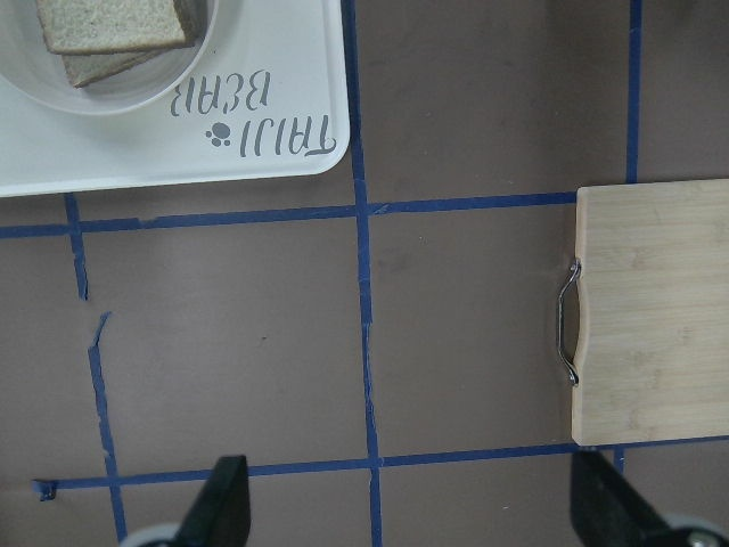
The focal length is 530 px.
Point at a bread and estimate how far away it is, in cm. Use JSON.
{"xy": [108, 22], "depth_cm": 39.0}
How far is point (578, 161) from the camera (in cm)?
45.8
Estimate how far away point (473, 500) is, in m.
0.52
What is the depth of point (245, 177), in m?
0.44
